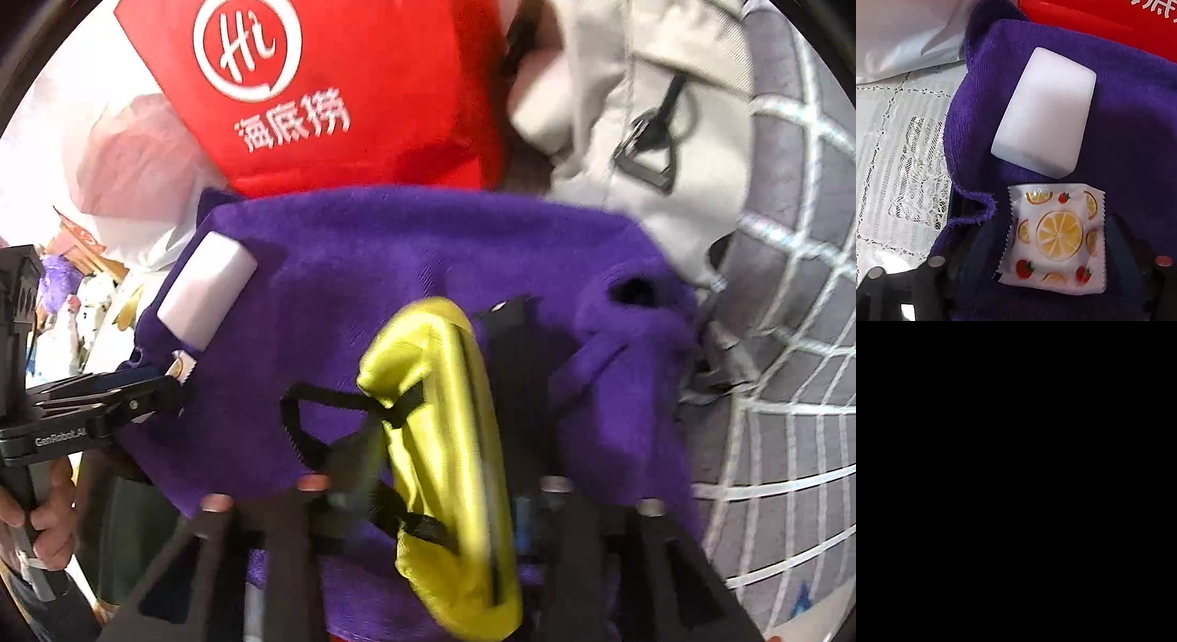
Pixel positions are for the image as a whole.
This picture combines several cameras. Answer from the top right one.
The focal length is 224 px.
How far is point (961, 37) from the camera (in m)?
0.149
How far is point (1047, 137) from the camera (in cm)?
12.6
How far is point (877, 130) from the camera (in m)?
0.135
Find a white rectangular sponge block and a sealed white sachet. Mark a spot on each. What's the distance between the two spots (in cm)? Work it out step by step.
White rectangular sponge block: pixel (1044, 110), depth ≈ 13.0 cm
Sealed white sachet: pixel (1057, 236), depth ≈ 13.0 cm
Gap in the image plane ≈ 7.6 cm
Depth gap = 13.0 - 13.0 = 0.0 cm
Total distance = sqrt(gap in the image plane^2 + depth gap^2) = sqrt(7.6^2 + 0.0^2) = 7.6 cm
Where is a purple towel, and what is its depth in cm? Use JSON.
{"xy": [1144, 133], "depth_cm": 18.4}
